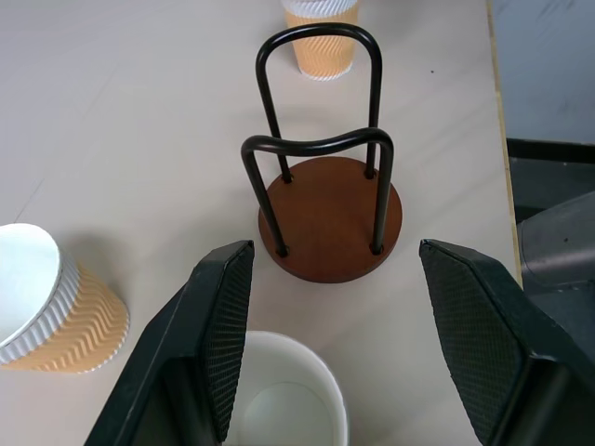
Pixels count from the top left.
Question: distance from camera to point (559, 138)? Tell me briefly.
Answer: 91.7 centimetres, roughly.

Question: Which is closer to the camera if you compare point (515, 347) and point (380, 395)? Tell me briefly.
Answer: Point (515, 347) is nearer.

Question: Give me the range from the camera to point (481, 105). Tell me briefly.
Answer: Approximately 31.2 centimetres.

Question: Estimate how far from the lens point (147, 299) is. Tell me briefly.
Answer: Its depth is about 26.1 centimetres.

